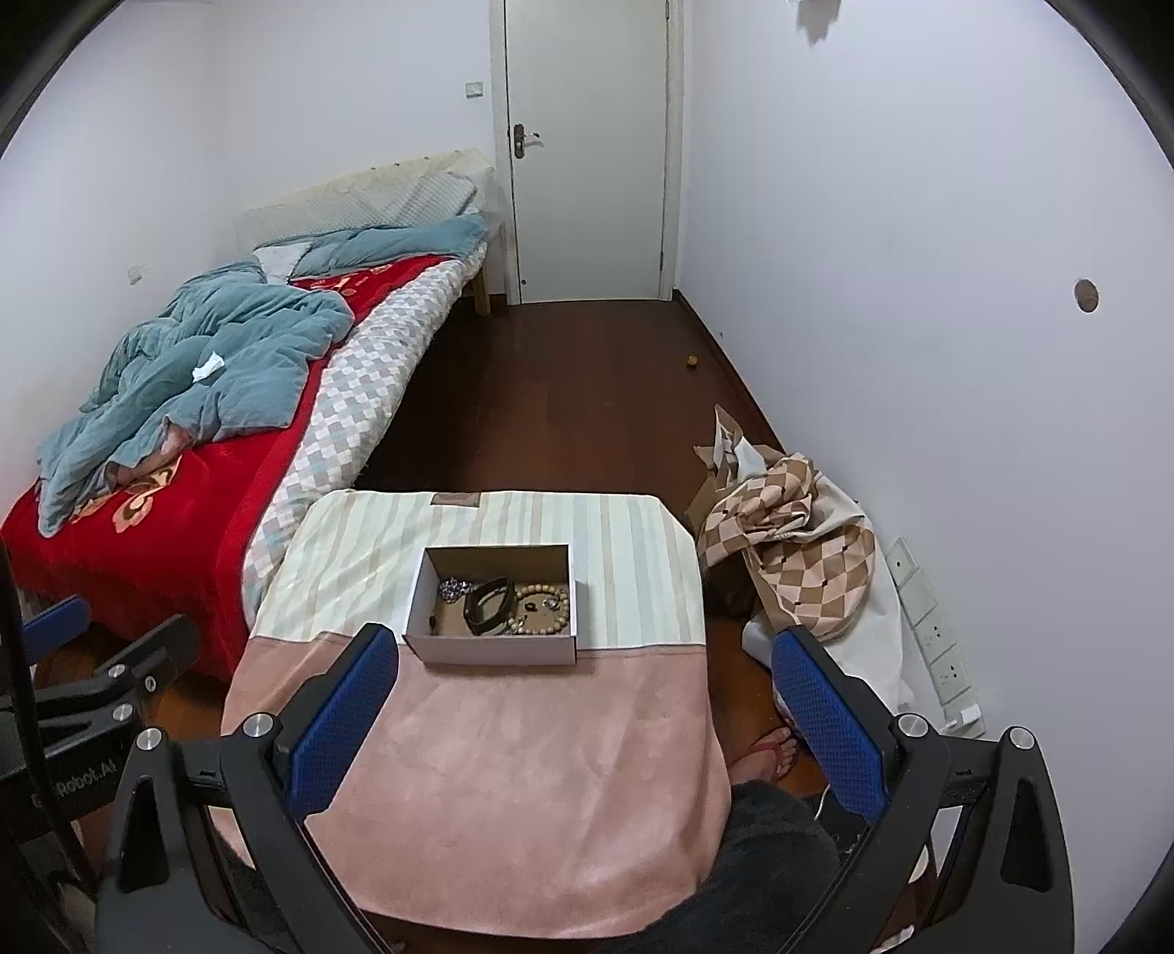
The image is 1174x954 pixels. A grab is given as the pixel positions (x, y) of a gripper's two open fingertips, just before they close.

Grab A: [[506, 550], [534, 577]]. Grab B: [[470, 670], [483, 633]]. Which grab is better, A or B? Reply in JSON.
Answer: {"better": "B", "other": "off_balance"}

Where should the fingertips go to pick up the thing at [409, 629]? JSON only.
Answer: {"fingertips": [[554, 621], [593, 630]]}

